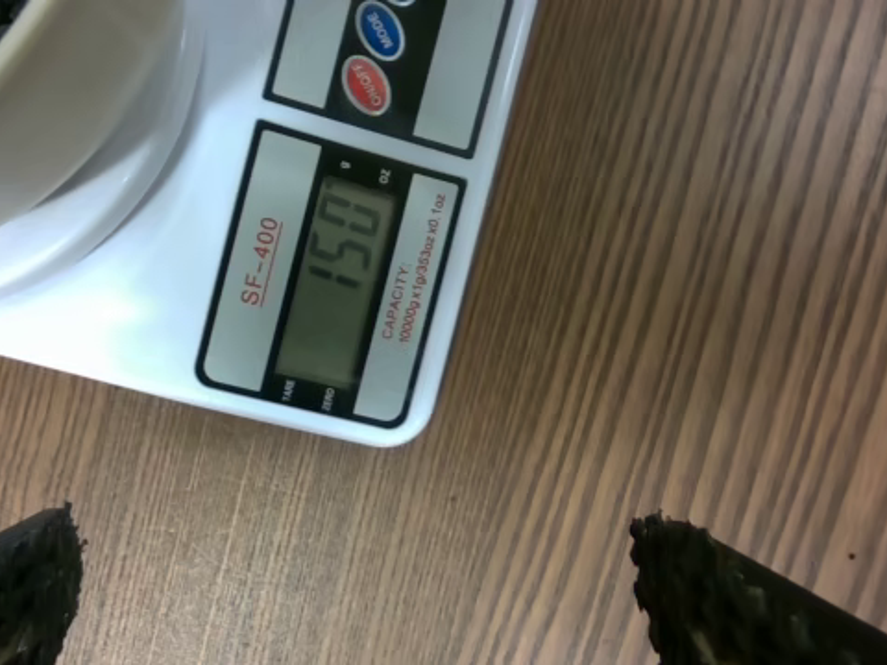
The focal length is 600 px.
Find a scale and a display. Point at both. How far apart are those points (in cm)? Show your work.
Scale: at (230, 278), depth ≈ 15.1 cm
Display: at (353, 209), depth ≈ 15.3 cm
Gap in the image plane ≈ 3.6 cm
Depth gap = 15.3 - 15.1 = 0.2 cm
Straight-line distance = √(gap in the image plane² + depth gap²) = √(3.6² + 0.2²) = 3.6 cm
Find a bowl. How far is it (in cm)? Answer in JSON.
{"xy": [24, 122], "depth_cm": 8.0}
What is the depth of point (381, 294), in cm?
15.5
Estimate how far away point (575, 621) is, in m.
0.18
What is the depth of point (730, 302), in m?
0.17
